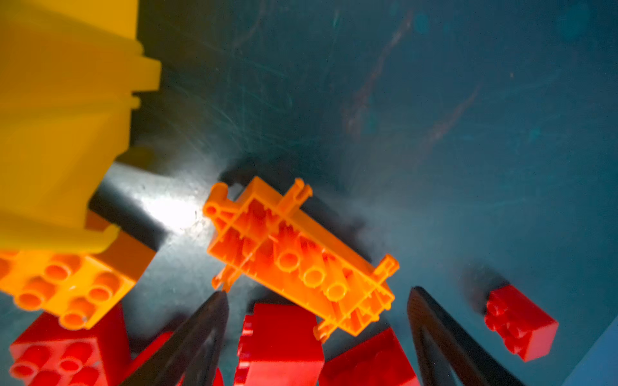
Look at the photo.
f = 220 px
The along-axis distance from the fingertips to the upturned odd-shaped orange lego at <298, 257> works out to 1.1 cm.
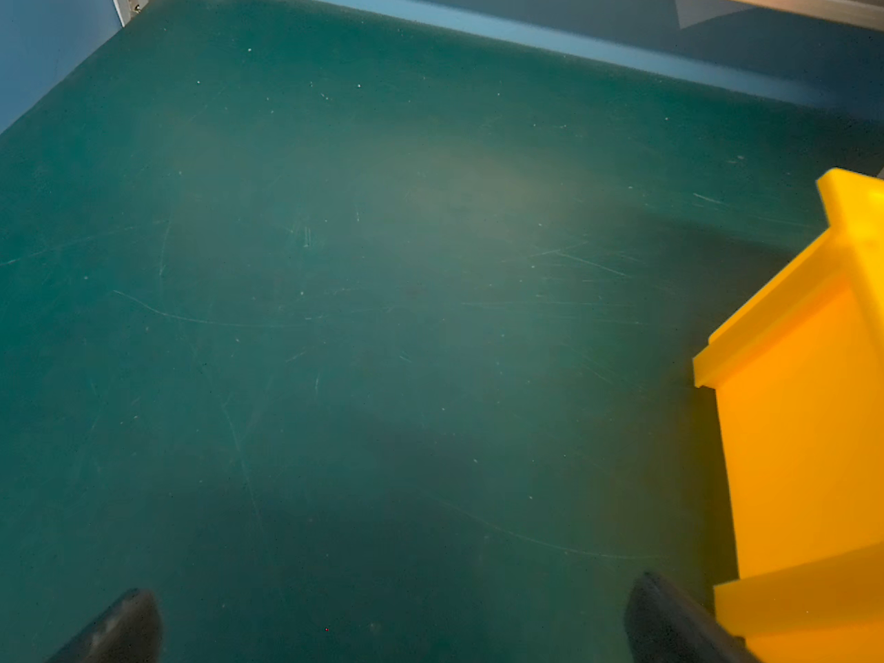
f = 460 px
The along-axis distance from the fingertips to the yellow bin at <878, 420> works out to 3.2 cm.
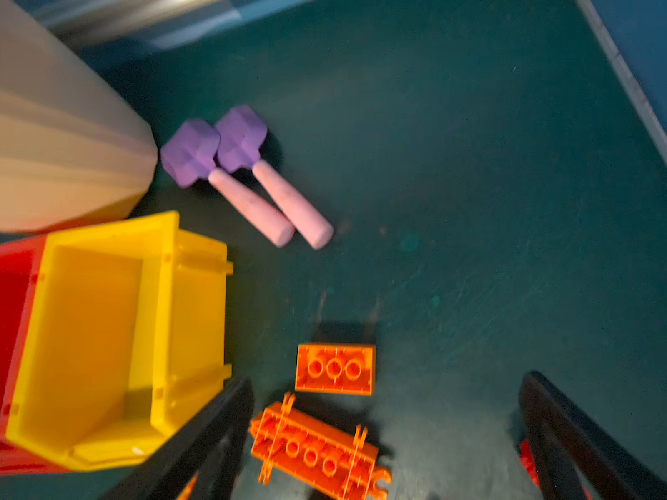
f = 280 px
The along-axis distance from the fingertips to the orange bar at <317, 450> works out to 6.2 cm.
